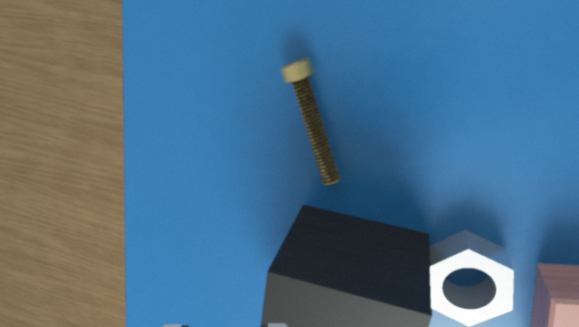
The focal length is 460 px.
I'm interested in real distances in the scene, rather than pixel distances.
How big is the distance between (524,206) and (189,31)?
6.19 inches

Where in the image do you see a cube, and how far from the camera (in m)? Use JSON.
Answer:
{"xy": [353, 300], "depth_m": 0.157}

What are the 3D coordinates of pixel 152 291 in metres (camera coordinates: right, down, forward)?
(-0.079, 0.074, 0.258)

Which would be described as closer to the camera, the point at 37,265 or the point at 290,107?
the point at 290,107

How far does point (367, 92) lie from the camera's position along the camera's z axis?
18.9cm

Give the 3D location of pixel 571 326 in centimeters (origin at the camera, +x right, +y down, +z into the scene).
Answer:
(10.4, 6.1, 17.3)

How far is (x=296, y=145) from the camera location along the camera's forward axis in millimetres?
205

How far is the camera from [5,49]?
104.8 centimetres

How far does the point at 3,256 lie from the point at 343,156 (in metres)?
1.43

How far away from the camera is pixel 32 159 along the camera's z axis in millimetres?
1144

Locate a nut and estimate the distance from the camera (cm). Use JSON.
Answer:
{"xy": [478, 295], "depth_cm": 19.9}

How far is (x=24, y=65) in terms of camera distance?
1050 mm

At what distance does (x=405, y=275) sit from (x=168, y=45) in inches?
5.47

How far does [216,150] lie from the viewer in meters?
0.22

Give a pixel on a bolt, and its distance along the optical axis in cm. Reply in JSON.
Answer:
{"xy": [312, 117], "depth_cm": 18.8}

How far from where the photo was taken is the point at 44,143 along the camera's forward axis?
1.12 m

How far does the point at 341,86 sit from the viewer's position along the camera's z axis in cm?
19.1

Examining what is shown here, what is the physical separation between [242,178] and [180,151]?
0.109 feet
